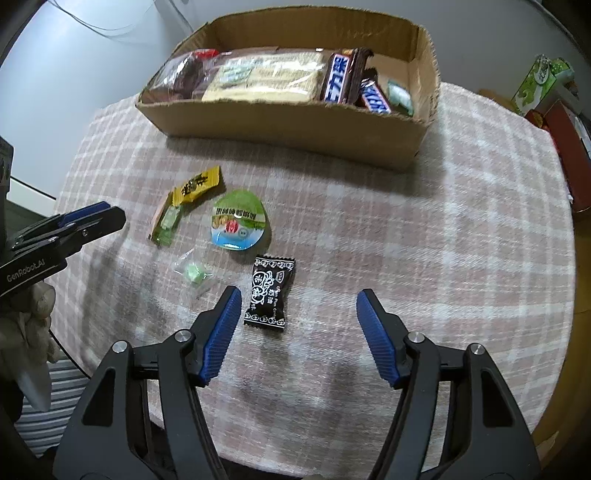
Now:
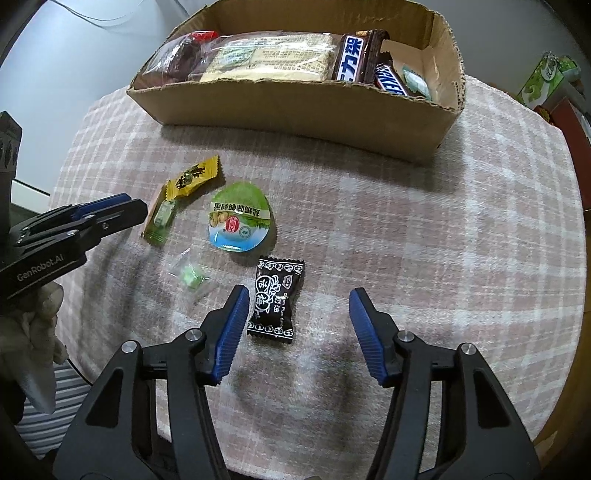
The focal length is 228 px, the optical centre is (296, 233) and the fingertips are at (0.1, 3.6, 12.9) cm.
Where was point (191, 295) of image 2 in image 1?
[194, 291]
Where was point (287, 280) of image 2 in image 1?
[280, 275]
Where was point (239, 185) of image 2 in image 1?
[238, 192]
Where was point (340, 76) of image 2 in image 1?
[328, 93]
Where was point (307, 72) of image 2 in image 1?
[297, 91]
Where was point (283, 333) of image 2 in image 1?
[276, 323]
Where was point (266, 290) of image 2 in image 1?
[261, 284]
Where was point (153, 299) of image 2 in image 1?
[159, 295]
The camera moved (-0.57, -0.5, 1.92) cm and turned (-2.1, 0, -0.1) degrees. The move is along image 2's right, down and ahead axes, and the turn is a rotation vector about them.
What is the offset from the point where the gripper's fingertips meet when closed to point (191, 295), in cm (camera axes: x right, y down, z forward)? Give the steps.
Match in image 1: (194, 291)
Lens distortion: too large to triangulate
Depth ≈ 14.5 cm
Right of the camera ≈ -7.4 cm
Down from the camera ≈ 4.5 cm
Offset = (right, down, depth) - fingertips = (-7.4, 4.5, 14.5) - (0.1, 3.6, 12.9) = (-7.5, 0.9, 1.6) cm
Is that point where the fingertips would close? no
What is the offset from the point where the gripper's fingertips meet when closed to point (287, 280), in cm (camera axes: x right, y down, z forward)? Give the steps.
Match in image 1: (280, 275)
Lens distortion: small
Without the rotation = (280, 275) rotated by (2.1, 0, 0.1) degrees = (280, 266)
Disparity in y = 266 - 280 = -14 px
Pixels from centre = 266 - 233 = 33 px
Depth = (focal length × move down - pixels from centre × move ahead) / disparity = (228 × (-0.5) - 33 × 1.92) / (-14) = (-114 - 63.36) / (-14) = -177.36 / (-14) = 12.7 cm
Right of the camera = (x - centre x) × depth / focal length = (287 - 296) × 12.7 / 228 = -0.5 cm
Down from the camera = (y - centre y) × depth / focal length = (280 - 233) × 12.7 / 228 = 2.6 cm
Offset = (right, down, depth) - fingertips = (-0.5, 2.6, 12.7) - (0.1, 3.6, 12.9) = (-0.6, -1.0, -0.2) cm
Is that point where the fingertips would close? maybe
